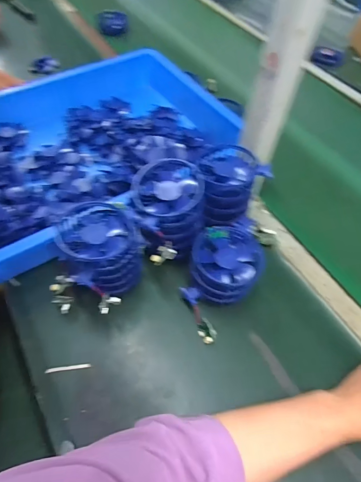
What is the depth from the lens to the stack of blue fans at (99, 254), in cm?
44.2
